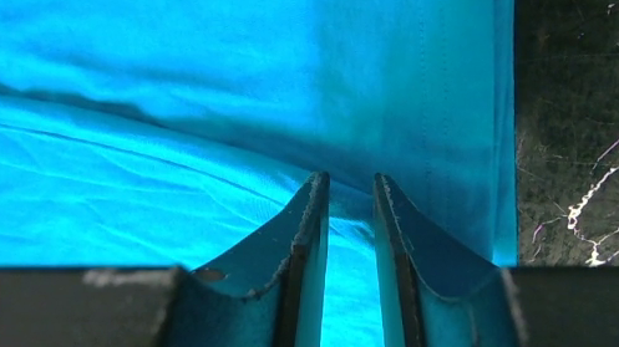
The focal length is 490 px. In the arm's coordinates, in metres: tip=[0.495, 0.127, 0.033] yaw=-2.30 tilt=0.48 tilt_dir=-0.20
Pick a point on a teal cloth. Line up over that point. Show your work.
Teal cloth: pixel (204, 16)
Spot straight below the gripper: (363, 154)
Offset right in the image ≈ -0.052 m
Offset up in the image ≈ 0.045 m
Image right, in the arm's axes = (cos(yaw), sin(yaw)) = (cos(-2.30), sin(-2.30)) = (-0.666, -0.746)
Image up, in the arm's axes = (-sin(yaw), cos(yaw)) = (0.746, -0.666)
Move = offset right × image right + offset up × image up = -0.052 × (-0.666, -0.746) + 0.045 × (0.746, -0.666) = (0.068, 0.009) m
Target = tip + move = (0.495, 0.127) + (0.068, 0.009) = (0.563, 0.136) m
Length of the move = √(0.068² + 0.009²) = 0.069 m
Lined up to begin with (within 0.02 m)? 0.069 ≥ 0.02, so no
